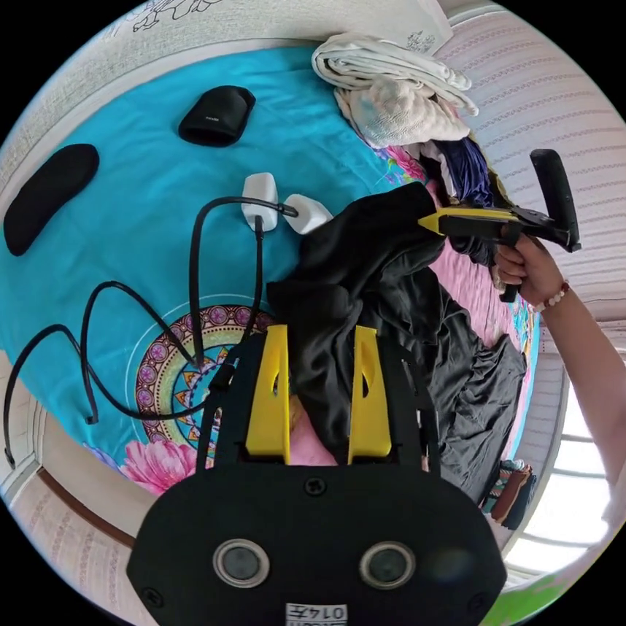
[INFO] camera-to-point (318, 428) distance (cm): 23
[INFO] deeper of point (327, 179) and point (456, 308): point (456, 308)
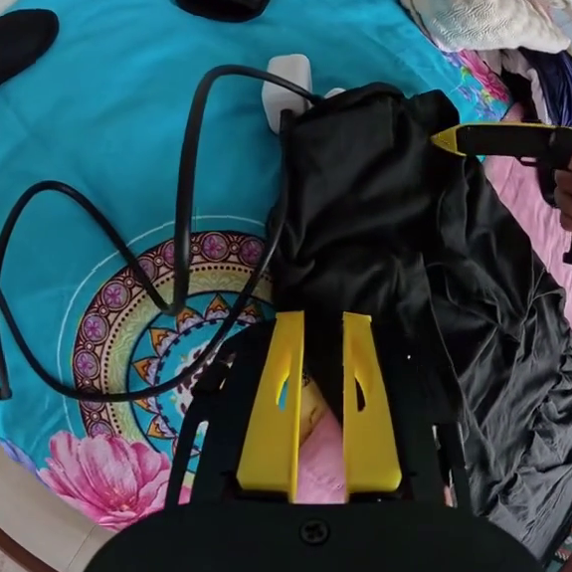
[INFO] camera-to-point (274, 190) distance (cm): 21
[INFO] deeper of point (226, 117) and point (480, 283): point (480, 283)
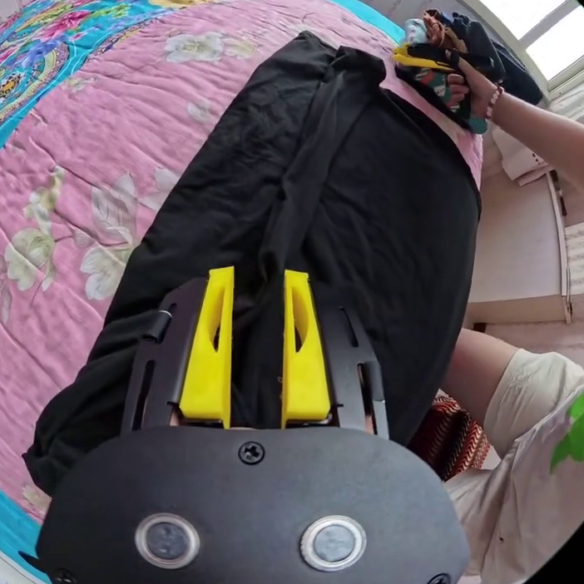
[INFO] camera-to-point (323, 86) distance (cm): 34
[INFO] deeper of point (442, 205) and point (106, 275): point (442, 205)
